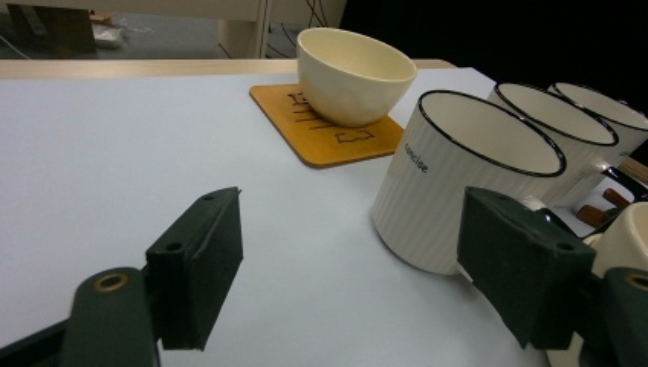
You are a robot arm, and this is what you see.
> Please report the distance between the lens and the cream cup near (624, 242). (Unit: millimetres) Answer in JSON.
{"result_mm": 147}
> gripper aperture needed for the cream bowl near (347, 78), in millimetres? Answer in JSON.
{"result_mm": 100}
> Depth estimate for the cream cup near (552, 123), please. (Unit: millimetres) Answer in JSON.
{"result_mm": 273}
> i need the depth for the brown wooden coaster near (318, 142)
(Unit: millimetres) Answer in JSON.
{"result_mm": 305}
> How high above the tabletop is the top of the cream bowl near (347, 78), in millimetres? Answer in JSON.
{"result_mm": 69}
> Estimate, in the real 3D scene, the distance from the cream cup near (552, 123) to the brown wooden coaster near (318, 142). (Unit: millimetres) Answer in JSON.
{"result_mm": 198}
